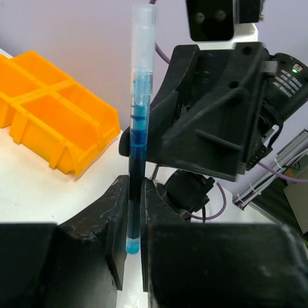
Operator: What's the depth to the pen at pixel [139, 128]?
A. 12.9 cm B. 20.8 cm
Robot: A
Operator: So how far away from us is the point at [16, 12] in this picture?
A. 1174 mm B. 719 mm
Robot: B
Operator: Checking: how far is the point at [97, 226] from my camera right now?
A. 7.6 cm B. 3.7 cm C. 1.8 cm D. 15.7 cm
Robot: A
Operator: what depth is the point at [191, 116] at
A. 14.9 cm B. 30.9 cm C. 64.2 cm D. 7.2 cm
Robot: A
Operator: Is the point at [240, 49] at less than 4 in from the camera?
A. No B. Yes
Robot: A
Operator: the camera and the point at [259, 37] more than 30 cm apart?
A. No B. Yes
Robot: B
